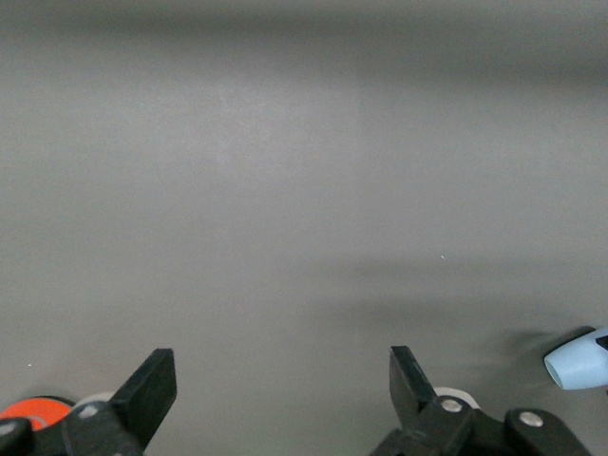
The cup at (579, 362) sits 578 mm from the camera.
The range from the camera to point (512, 222) is 582 mm.
Along the camera's viewing axis, point (106, 308) is 610 mm out.
